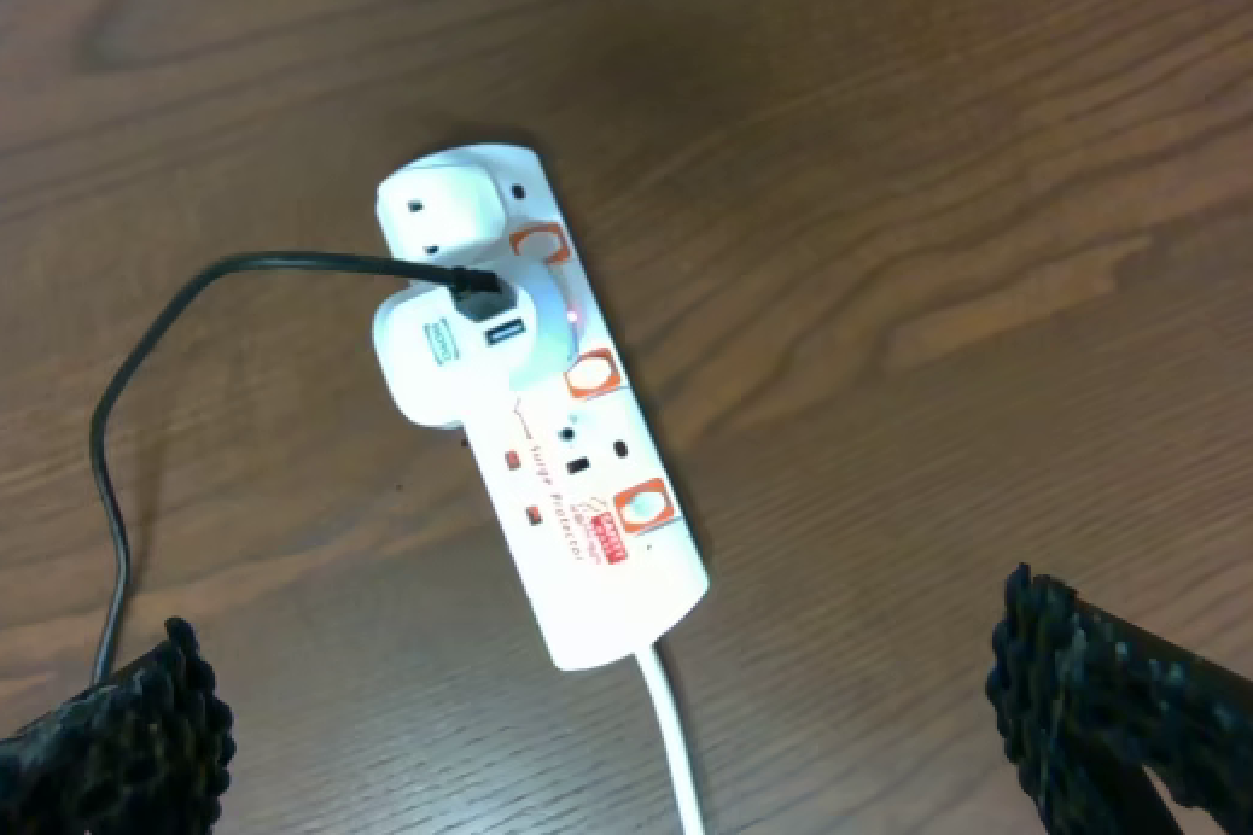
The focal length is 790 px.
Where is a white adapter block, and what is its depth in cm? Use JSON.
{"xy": [503, 368], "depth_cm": 27.0}
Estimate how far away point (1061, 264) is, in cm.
32.7
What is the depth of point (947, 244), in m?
0.330
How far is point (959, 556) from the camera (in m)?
0.314
